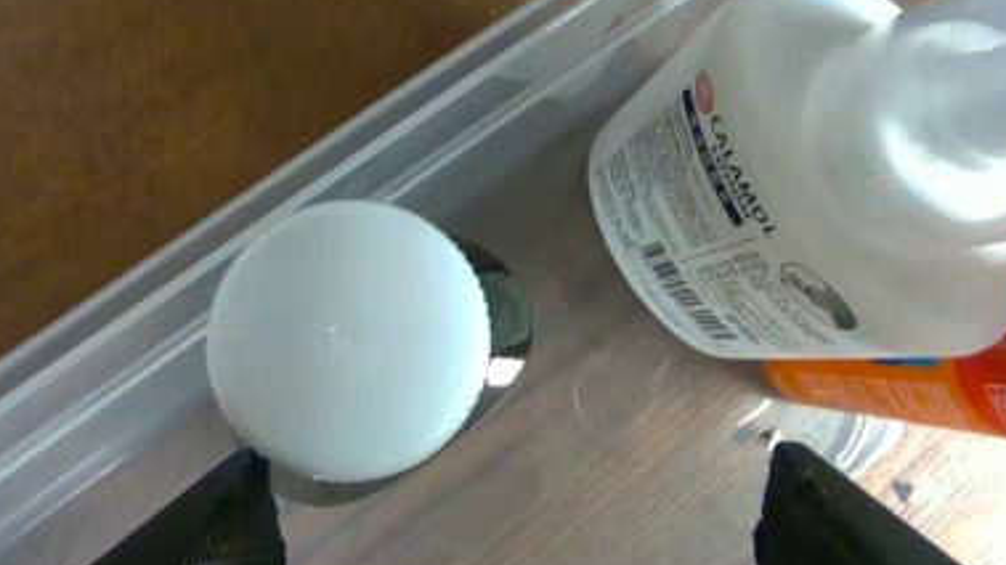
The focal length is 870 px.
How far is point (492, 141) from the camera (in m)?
0.216
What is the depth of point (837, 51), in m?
0.116
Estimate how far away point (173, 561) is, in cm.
6.9
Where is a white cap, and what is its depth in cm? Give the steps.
Location: (351, 319)
Endpoints: (208, 342), (487, 342)
Size in the image = 487 - 208 = 279 px
Physical size ≈ 2.9 cm
Depth = focal length · physical size / size in the image = 870 · 2.9 / 279 = 9.0 cm
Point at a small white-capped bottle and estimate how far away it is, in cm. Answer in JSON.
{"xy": [853, 147], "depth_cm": 10.7}
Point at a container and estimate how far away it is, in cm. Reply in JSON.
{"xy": [558, 545], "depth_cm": 20.2}
